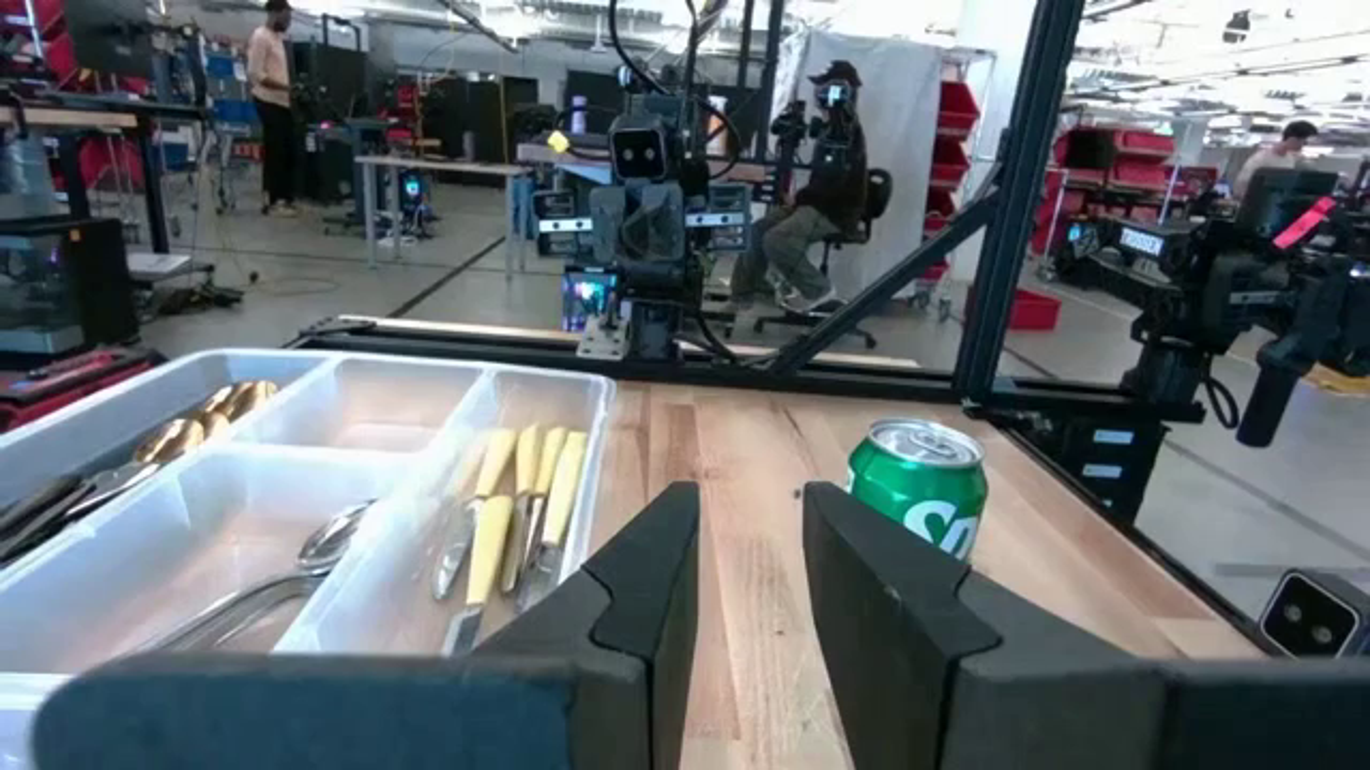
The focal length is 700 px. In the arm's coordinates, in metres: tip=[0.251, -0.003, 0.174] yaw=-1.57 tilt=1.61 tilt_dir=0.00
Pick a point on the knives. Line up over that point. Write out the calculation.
Knives: pixel (493, 546)
Spot straight below the gripper: below the picture
Offset right in the picture ~ -0.111 m
Offset up in the picture ~ 0.248 m
Picture right, in the arm's axes = (cos(yaw), sin(yaw)) = (cos(-1.57), sin(-1.57)) = (0.001, -1.000)
Picture up, in the arm's axes = (-sin(yaw), cos(yaw)) = (1.000, 0.001)
Move = offset right * picture right + offset up * picture up = -0.111 * (0.001, -1.000) + 0.248 * (1.000, 0.001) = (0.248, 0.111) m
New position = tip + move = (0.251, -0.003) + (0.248, 0.111) = (0.499, 0.108) m
Length of the move = sqrt(0.248**2 + 0.111**2) = 0.272 m
Lined up to begin with (within 0.02 m)? 0.272 >= 0.02, so no
